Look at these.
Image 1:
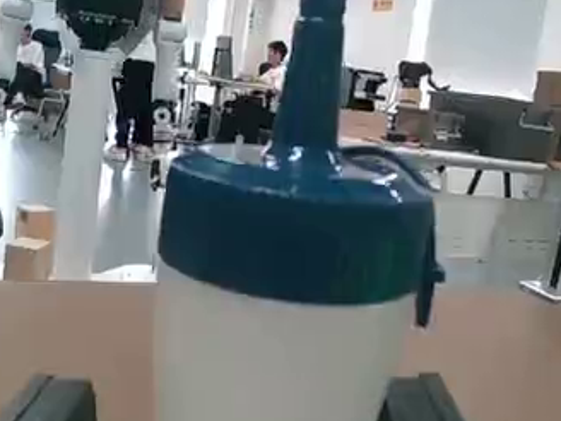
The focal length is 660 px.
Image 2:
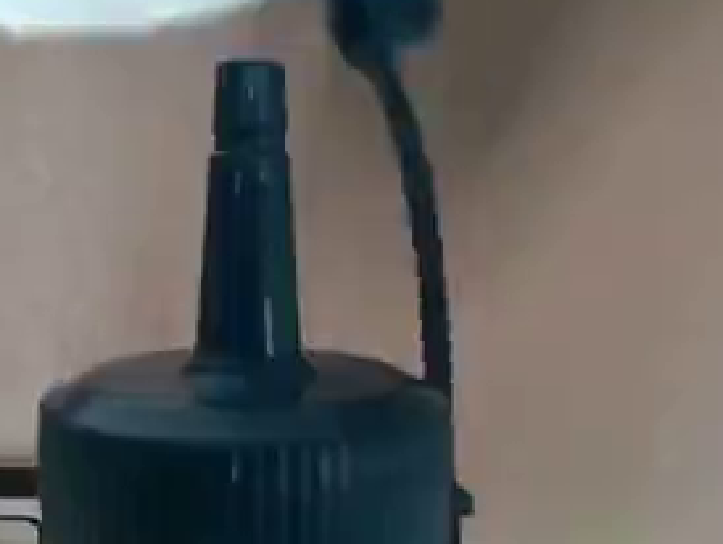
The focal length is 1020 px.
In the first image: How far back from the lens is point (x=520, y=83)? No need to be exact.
Its depth is about 4.8 m.
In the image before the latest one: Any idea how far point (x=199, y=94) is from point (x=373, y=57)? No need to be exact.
That's roughly 1.7 m.
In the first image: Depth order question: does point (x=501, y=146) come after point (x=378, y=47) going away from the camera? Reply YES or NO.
NO
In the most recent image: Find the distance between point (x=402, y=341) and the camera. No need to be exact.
0.4 m, roughly.
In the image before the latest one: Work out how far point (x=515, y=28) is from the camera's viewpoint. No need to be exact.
Close to 4.8 m.
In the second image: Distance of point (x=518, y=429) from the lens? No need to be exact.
0.4 m or so.
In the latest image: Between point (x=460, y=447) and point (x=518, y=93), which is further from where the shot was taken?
Point (x=460, y=447) is further.
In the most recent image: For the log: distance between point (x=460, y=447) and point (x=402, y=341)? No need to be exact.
I get 0.1 m.
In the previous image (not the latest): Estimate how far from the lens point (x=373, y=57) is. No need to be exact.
6.2 m or so.
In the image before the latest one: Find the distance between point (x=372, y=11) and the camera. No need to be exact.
That's 6.2 m.
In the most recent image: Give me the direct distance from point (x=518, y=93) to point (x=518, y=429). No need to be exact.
0.2 m or so.
